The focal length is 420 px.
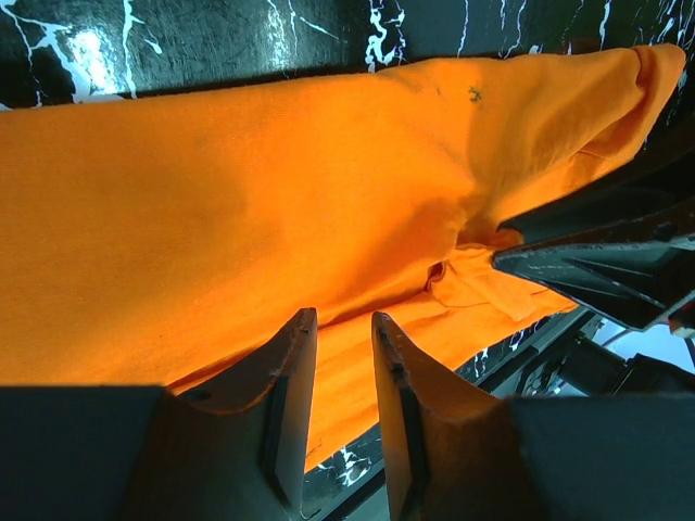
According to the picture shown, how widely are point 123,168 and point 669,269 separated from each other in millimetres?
222

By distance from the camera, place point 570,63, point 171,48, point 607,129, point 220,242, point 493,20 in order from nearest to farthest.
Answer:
1. point 171,48
2. point 220,242
3. point 493,20
4. point 570,63
5. point 607,129

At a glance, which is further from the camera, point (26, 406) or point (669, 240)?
point (669, 240)

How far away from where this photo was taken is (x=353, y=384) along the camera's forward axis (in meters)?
0.25

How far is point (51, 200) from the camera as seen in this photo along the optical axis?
0.371 feet

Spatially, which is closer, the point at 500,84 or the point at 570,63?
the point at 500,84

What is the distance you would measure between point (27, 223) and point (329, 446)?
203 millimetres

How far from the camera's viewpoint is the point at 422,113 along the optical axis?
0.18m

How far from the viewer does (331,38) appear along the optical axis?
0.491ft

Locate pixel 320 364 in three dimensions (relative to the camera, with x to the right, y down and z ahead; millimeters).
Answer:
(-15, 52, 223)

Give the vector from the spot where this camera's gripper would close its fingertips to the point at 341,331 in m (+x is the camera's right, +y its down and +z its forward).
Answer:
(-0.002, 0.015, 0.069)

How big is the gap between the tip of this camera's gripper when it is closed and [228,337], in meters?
0.06

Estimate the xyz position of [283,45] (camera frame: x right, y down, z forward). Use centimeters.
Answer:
(-2.2, -7.3, 13.9)

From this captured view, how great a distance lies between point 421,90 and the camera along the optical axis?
0.18 metres

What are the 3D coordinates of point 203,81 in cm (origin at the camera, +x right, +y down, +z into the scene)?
(-4.4, -5.6, 12.8)

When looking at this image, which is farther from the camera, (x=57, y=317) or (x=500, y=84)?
(x=500, y=84)

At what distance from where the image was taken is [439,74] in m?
0.18

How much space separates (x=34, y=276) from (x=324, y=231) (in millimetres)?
102

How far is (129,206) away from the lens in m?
0.13

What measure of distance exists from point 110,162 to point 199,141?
26 millimetres

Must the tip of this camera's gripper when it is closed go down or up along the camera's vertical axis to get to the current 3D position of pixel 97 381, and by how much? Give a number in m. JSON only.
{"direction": "down", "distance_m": 0.022}

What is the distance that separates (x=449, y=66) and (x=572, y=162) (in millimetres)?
150

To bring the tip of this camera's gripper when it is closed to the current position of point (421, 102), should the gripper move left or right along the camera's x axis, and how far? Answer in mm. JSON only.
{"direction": "right", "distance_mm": 33}

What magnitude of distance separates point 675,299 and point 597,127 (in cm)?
12.8

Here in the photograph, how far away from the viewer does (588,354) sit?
51.1 cm

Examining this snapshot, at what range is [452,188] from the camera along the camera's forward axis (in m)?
0.22

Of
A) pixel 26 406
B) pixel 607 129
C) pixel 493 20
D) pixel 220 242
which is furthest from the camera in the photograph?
pixel 607 129
